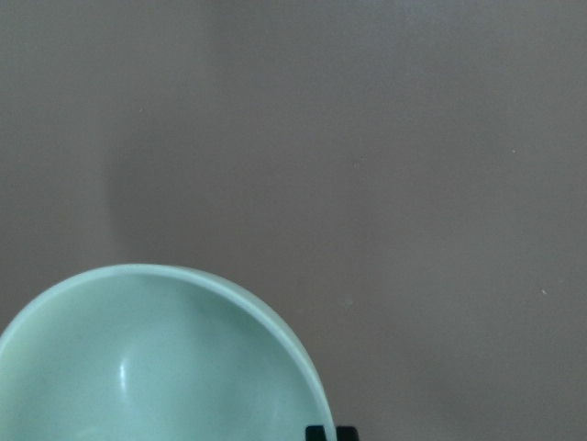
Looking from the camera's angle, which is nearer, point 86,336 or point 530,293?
point 86,336

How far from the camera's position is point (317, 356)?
29.6cm

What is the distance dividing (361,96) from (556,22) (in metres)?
0.124

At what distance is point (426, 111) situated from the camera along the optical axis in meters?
0.273

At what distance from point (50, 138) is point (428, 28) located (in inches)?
11.03

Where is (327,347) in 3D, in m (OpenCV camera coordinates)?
(0.023, 0.089, 0.295)

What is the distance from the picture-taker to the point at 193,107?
0.981 feet

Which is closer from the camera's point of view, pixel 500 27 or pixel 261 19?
pixel 500 27

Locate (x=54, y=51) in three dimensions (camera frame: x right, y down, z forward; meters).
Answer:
(-0.178, -0.124, 0.314)

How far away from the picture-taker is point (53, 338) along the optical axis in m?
0.184

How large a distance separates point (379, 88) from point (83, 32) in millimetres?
218

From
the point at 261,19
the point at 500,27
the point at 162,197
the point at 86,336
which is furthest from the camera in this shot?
the point at 162,197

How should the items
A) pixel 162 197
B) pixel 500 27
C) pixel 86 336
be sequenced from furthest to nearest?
pixel 162 197 > pixel 500 27 > pixel 86 336

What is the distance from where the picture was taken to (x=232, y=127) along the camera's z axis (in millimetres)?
295

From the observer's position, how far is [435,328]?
28.1cm

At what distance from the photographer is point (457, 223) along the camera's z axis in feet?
0.902

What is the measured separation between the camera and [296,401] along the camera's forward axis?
0.657ft

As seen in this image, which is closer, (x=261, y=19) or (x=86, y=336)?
(x=86, y=336)

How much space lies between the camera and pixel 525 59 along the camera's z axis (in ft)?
0.858

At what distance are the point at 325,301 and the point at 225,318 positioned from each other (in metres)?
0.109

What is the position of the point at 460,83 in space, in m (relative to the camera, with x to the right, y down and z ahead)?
(0.105, -0.086, 0.269)

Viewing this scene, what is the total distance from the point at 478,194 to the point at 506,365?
113 mm

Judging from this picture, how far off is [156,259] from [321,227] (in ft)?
0.408
